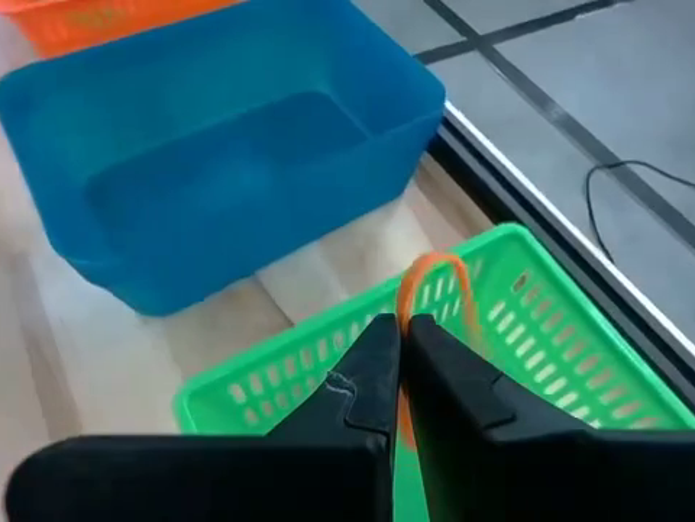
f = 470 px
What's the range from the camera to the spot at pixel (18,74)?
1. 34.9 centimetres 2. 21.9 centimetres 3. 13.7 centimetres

2.

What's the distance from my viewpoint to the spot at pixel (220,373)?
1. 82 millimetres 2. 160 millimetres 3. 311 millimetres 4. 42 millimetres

2.

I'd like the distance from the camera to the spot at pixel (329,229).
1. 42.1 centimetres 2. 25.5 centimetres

2.

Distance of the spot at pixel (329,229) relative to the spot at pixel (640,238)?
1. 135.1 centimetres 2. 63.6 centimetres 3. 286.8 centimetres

1.

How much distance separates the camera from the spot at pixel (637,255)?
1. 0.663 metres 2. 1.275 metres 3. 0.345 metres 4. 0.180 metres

2.

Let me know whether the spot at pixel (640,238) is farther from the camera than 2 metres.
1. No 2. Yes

1.

